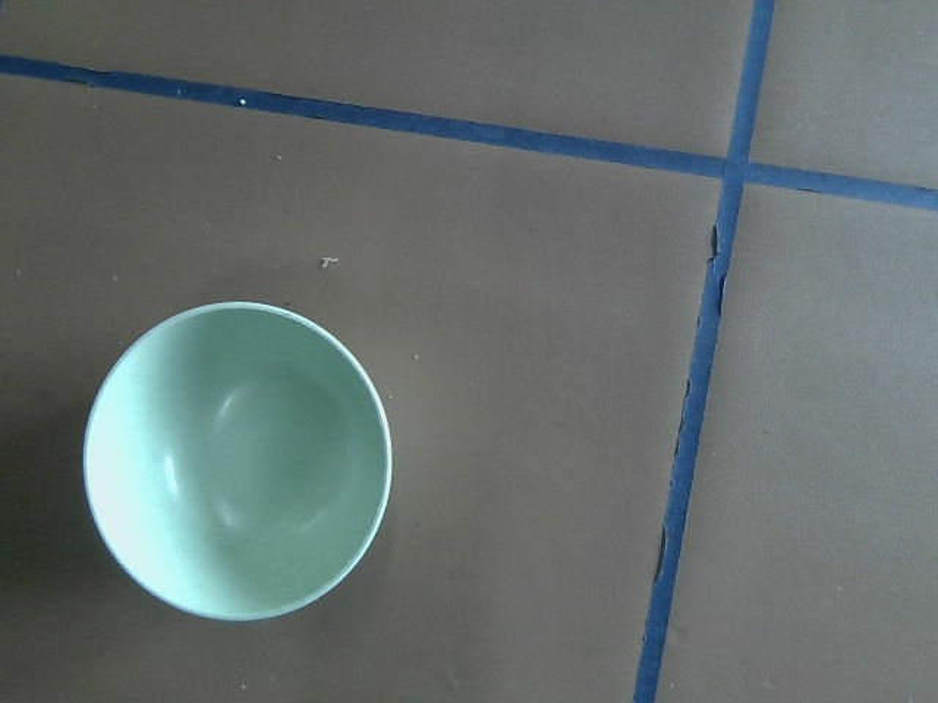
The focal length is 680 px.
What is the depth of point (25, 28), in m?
0.36
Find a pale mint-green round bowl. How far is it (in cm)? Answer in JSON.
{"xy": [239, 438], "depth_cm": 33.4}
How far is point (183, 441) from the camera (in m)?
0.33
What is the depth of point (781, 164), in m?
0.33
